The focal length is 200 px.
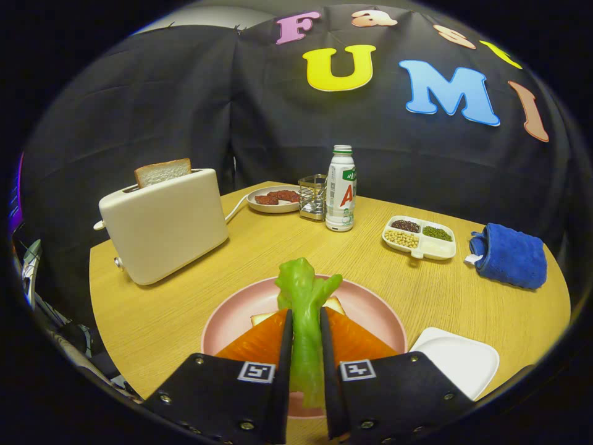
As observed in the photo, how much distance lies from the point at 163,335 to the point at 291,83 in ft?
3.137

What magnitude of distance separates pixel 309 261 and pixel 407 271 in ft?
0.549

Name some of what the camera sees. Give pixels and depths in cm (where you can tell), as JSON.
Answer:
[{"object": "round light-wood tabletop", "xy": [185, 309], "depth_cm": 21.8}, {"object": "folded blue cloth", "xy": [511, 256]}, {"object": "white squarish tray", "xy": [463, 358]}, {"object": "cream boxy toaster", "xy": [162, 225], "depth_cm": 25.6}, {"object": "small metal wire holder", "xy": [313, 196]}, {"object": "round pink plate", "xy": [367, 309], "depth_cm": 19.7}]

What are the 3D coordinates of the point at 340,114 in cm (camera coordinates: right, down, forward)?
(14.9, -44.4, 59.9)

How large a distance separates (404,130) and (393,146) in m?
0.078

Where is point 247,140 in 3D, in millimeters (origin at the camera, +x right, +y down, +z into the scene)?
(-237, -445, 850)

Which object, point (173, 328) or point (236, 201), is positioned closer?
point (173, 328)

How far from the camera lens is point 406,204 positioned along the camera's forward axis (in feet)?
1.972

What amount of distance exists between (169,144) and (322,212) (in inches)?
28.63

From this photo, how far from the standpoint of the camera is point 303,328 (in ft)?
0.391

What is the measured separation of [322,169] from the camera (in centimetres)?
72.3

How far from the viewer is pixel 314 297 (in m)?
0.149

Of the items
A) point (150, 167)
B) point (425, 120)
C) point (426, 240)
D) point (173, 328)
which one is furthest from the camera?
point (425, 120)

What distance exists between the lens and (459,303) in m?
0.183

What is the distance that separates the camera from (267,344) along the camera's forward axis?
0.293 ft

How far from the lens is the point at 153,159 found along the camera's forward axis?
62.2 cm

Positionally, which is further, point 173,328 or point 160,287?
point 160,287

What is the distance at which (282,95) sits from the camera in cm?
66.9
